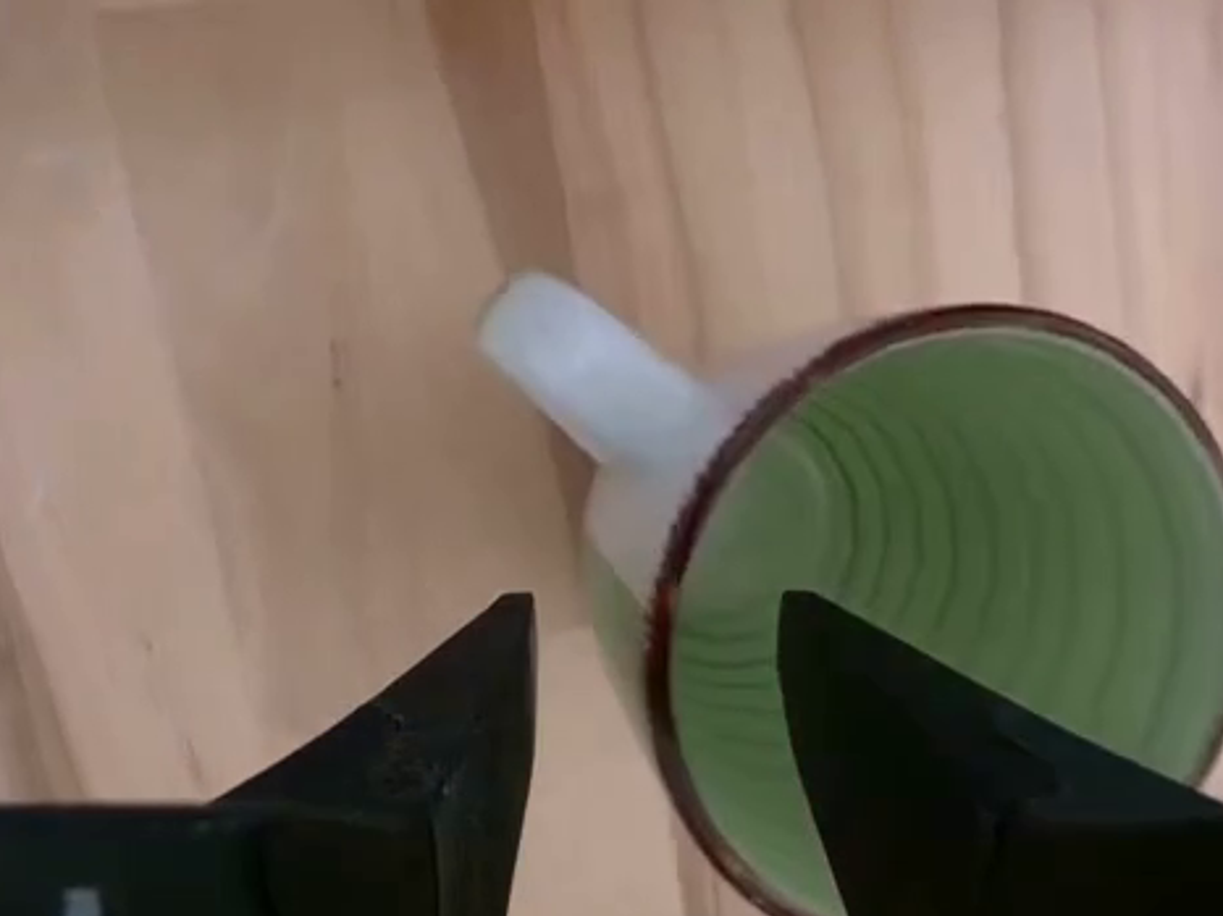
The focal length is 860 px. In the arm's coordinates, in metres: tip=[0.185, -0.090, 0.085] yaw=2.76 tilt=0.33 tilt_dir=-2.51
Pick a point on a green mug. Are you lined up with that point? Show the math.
Green mug: pixel (961, 618)
Where the gripper would land: (558, 520)
Error right in the image ~ 0.067 m
Error up in the image ~ -0.012 m
Image right, in the arm's axes = (cos(yaw), sin(yaw)) = (cos(2.76), sin(2.76)) = (-0.928, 0.372)
Image up, in the arm's axes = (-sin(yaw), cos(yaw)) = (-0.372, -0.928)
Move = error right * image right + error up * image up = 0.067 * (-0.928, 0.372) + (-0.012) * (-0.372, -0.928) = (-0.058, 0.036) m
Goal = tip + move = (0.185, -0.090) + (-0.058, 0.036) = (0.127, -0.054) m
Distance to move = sqrt((-0.058)**2 + 0.036**2) = 0.068 m
Lined up (within 0.02 m)? 0.068 >= 0.02, so no
